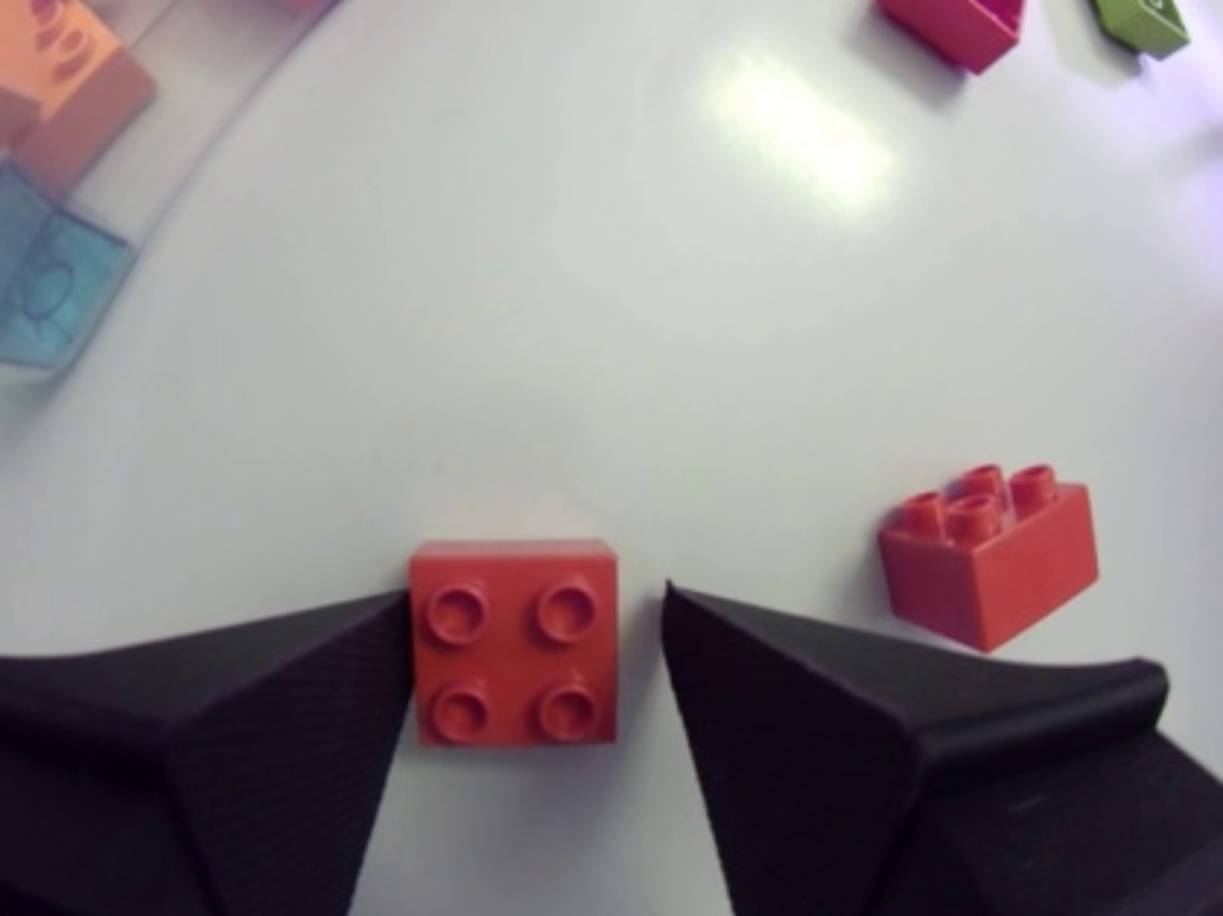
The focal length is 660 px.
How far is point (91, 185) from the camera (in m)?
0.113
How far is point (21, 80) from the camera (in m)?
0.090
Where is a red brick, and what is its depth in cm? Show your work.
Location: (515, 643)
Opposite edges: (413, 643), (617, 643)
Apparent size = 617 - 413 = 204 px
Actual size ~ 3.0 cm
Distance from the camera = focal length * actual size / apparent size = 660 * 3.0 / 204 = 9.7 cm
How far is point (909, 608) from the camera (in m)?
0.110
